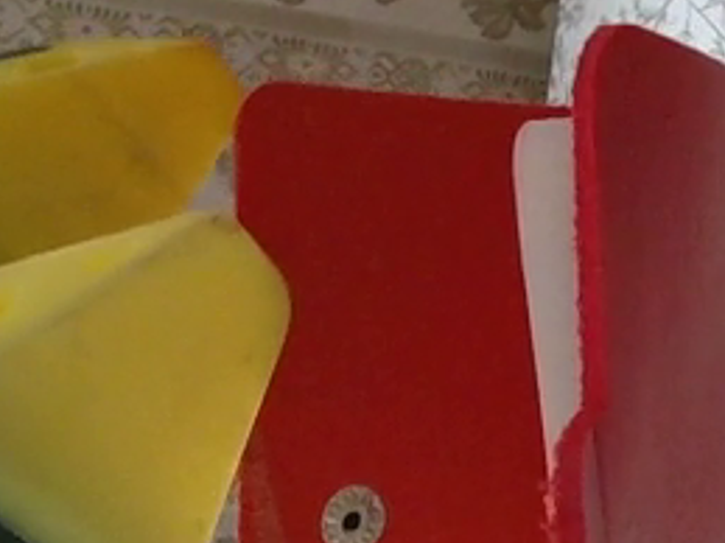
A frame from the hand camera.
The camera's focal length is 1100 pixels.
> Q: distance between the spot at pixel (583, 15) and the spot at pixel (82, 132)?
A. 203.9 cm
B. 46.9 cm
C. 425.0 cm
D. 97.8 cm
B.
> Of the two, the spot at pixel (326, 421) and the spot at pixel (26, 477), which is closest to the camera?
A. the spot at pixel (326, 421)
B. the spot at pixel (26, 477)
B.
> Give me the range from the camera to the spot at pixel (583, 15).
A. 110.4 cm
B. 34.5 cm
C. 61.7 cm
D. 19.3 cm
C.
